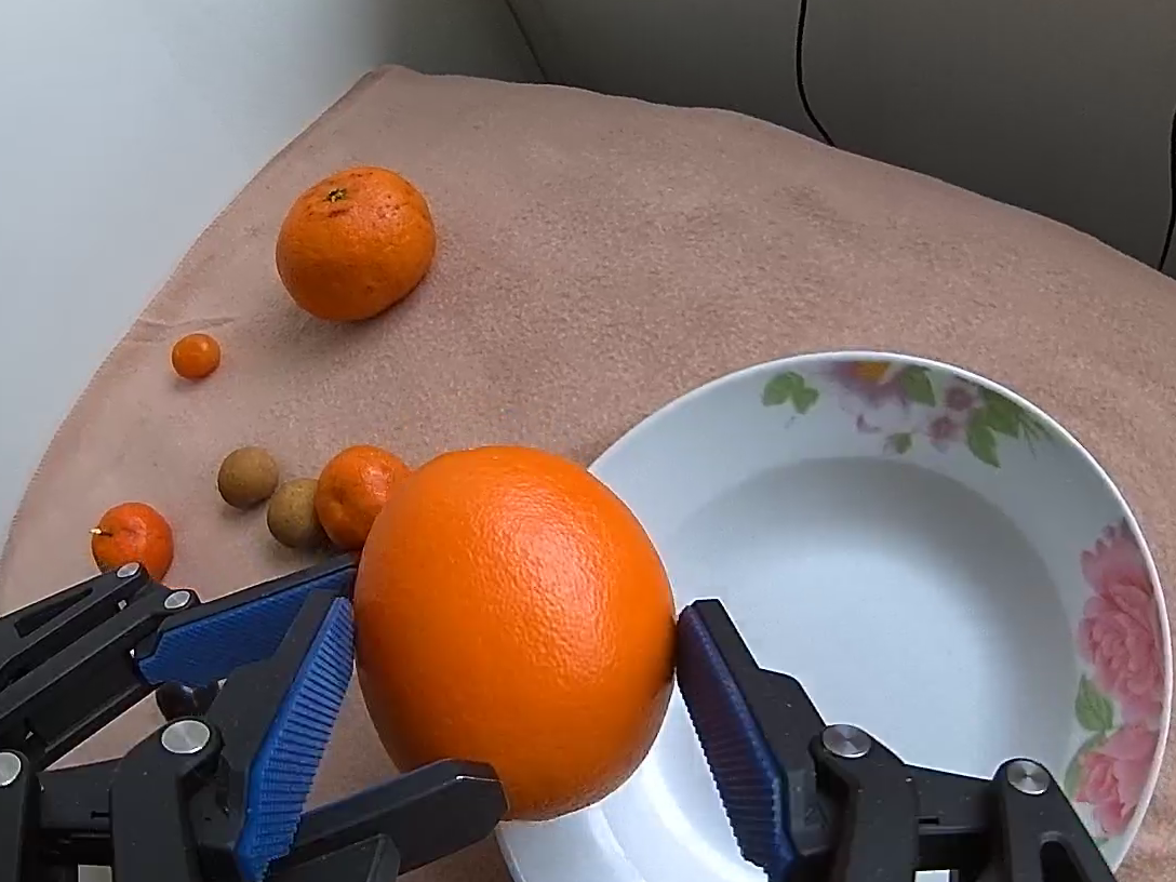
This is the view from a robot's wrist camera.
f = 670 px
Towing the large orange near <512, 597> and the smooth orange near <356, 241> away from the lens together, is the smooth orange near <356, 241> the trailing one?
No
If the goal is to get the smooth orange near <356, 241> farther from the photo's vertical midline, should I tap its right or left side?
Right
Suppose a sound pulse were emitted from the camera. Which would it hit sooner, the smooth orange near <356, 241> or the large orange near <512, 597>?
The large orange
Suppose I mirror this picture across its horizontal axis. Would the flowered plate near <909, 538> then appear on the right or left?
Right
